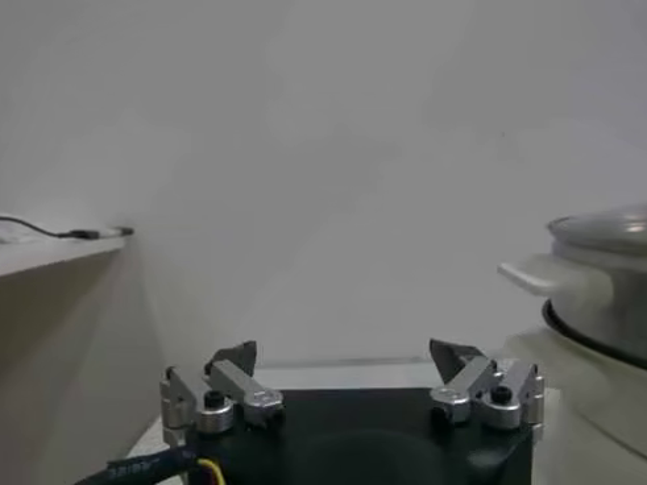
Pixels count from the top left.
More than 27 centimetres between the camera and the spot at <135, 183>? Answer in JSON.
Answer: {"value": true}
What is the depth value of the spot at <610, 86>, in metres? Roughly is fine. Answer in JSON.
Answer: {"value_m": 0.60}
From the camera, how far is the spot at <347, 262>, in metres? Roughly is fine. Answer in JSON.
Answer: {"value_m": 0.65}
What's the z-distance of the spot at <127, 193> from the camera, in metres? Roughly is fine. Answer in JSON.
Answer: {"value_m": 0.66}
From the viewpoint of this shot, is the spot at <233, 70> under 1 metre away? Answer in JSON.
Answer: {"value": true}
